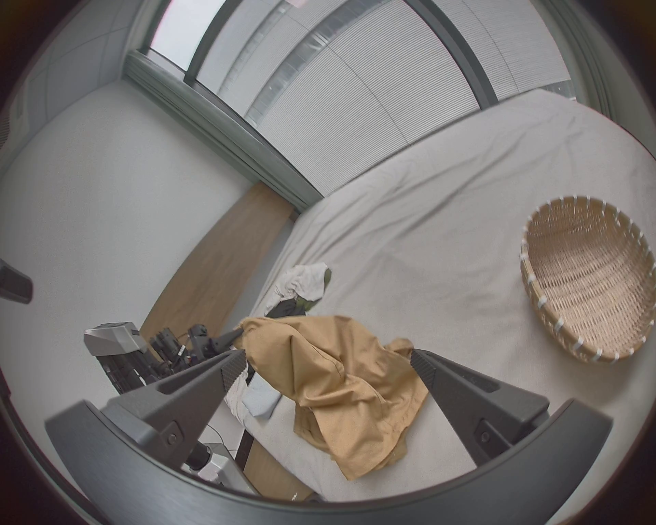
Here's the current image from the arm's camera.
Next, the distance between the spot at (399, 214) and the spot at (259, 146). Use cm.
My estimate is 115.4 centimeters.

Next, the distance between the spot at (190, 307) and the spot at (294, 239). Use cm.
My estimate is 77.7 centimeters.

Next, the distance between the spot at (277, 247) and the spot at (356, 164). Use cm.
My estimate is 85.6 centimeters.

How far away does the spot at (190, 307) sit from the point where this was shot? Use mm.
That's 800 millimeters.

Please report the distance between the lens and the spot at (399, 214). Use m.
0.560 meters.

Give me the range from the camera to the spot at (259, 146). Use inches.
Depth: 43.8 inches.

